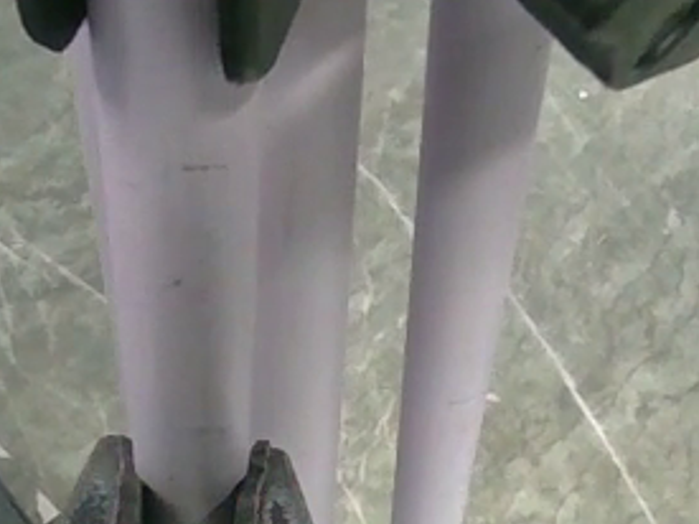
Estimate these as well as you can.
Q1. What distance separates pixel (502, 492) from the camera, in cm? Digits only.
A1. 42.2

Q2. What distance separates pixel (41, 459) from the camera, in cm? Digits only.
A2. 40.5

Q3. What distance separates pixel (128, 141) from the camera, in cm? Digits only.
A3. 9.6

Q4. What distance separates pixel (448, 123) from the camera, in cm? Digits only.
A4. 12.9

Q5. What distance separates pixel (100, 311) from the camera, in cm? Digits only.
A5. 45.1

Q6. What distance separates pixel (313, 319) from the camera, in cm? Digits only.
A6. 14.0

